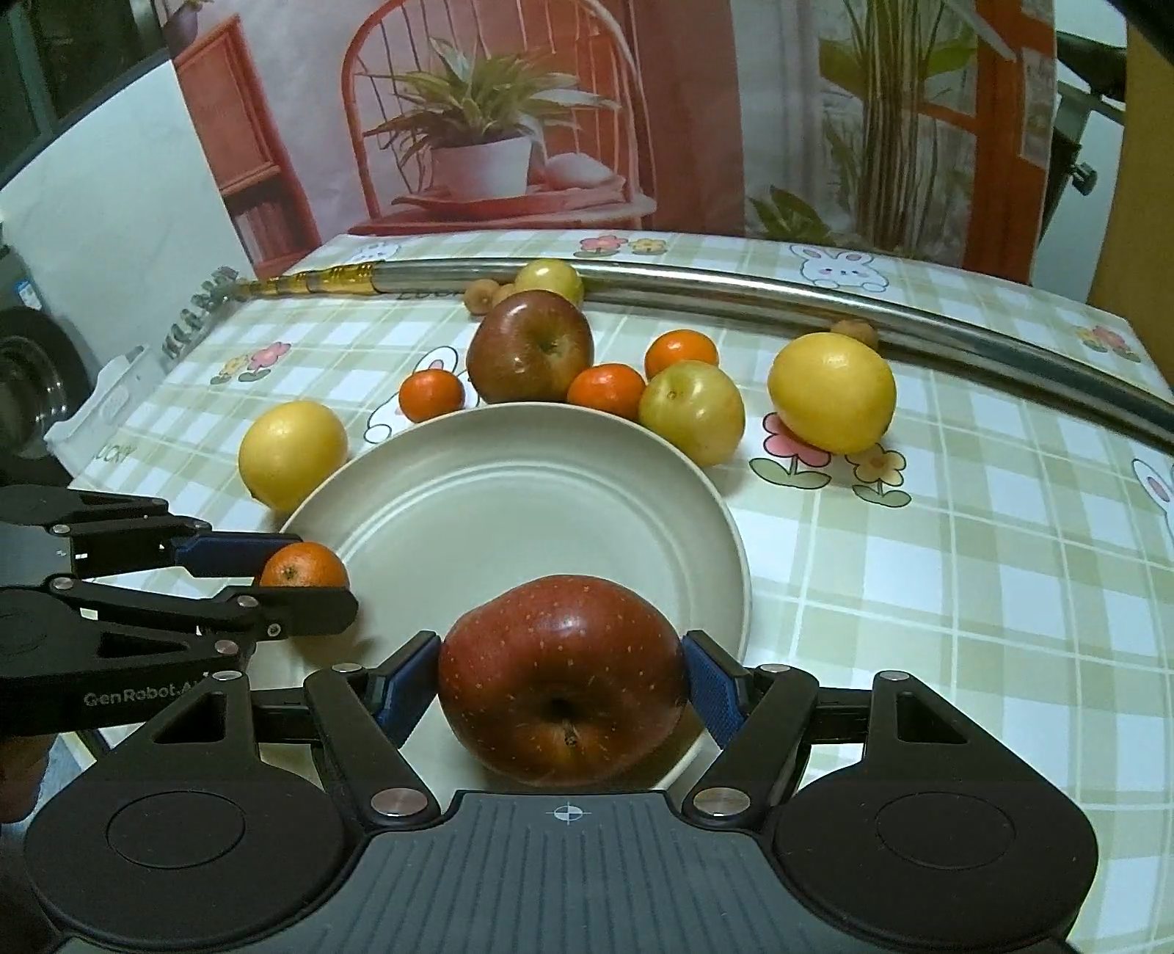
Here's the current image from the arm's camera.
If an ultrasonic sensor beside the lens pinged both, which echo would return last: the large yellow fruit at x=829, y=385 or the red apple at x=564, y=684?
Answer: the large yellow fruit
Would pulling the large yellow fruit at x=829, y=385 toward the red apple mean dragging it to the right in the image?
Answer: no
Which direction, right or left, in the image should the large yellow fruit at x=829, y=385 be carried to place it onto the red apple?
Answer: left
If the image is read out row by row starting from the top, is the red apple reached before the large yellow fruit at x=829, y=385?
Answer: no
